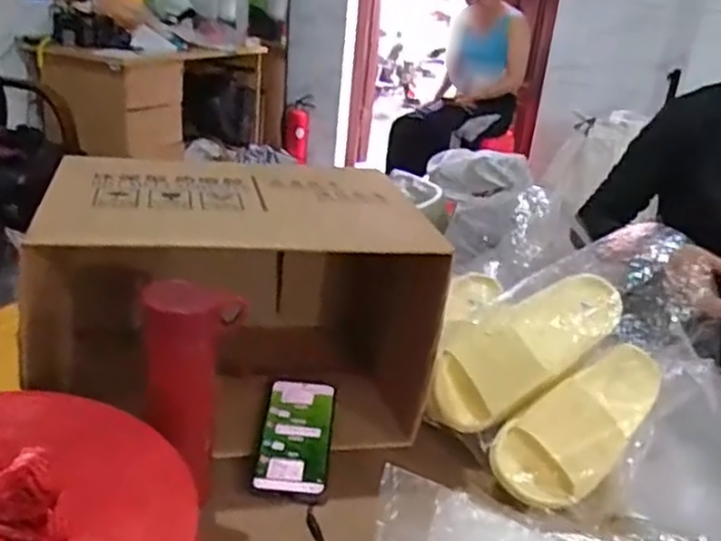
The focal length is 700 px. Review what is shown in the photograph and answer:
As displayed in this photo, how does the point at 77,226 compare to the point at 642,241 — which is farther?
the point at 642,241

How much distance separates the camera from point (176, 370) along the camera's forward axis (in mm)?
602

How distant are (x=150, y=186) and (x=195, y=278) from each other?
6.49 inches

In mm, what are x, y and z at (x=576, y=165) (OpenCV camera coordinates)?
(790, -384, 2576)

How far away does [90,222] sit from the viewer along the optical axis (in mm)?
659

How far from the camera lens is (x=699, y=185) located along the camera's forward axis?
1294mm

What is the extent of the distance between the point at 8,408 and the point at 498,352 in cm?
49.1

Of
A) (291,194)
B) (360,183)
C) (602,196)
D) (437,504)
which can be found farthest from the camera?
(602,196)

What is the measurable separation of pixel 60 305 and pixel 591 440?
1.841 feet

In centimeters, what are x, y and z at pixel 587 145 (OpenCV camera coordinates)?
(81.4, -44.7, 251.6)

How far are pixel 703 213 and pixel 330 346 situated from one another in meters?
0.745

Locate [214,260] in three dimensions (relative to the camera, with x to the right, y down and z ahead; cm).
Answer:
(-19.0, -1.4, 91.7)

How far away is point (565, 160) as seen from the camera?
8.815 feet

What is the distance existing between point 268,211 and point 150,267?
20.7cm

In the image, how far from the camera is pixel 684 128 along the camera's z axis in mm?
1268

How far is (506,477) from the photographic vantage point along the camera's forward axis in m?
0.729

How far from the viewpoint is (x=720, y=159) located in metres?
1.270

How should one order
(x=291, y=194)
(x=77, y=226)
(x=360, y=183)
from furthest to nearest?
(x=360, y=183) > (x=291, y=194) > (x=77, y=226)

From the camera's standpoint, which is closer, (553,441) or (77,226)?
(77,226)

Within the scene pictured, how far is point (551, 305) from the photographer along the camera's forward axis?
0.850 m

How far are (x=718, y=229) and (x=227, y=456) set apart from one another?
3.334 ft

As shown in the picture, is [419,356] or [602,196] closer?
[419,356]

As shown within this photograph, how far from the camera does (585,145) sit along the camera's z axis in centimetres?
252.9
